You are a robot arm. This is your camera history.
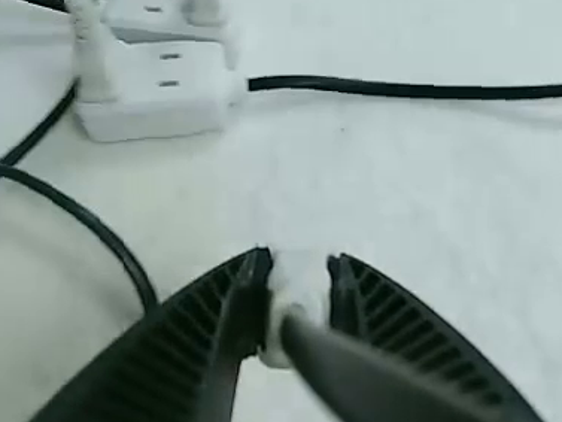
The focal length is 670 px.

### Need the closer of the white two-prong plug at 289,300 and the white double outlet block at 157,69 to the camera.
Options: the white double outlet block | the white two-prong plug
the white two-prong plug

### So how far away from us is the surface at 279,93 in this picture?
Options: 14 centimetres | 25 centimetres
25 centimetres

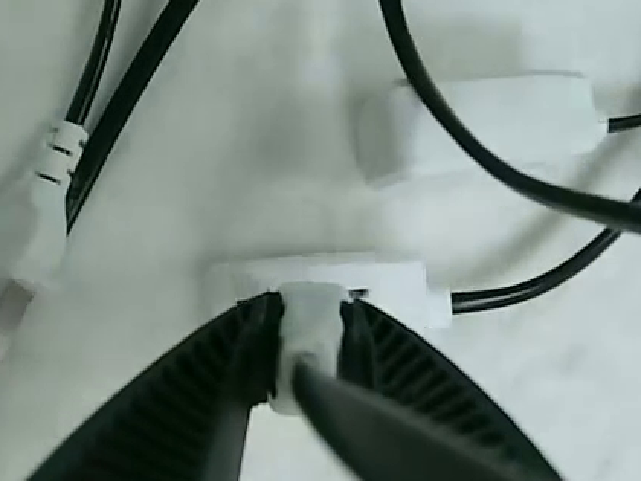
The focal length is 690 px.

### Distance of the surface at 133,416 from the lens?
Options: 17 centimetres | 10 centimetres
10 centimetres

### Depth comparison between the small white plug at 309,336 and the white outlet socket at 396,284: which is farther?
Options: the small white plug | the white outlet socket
the white outlet socket

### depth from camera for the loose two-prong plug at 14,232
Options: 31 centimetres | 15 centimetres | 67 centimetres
15 centimetres

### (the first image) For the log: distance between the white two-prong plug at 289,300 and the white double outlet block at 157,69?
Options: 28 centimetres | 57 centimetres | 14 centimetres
14 centimetres

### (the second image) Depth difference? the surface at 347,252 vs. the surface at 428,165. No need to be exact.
3 centimetres.

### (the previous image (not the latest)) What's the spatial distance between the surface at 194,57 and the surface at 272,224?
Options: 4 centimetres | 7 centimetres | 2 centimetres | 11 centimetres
7 centimetres

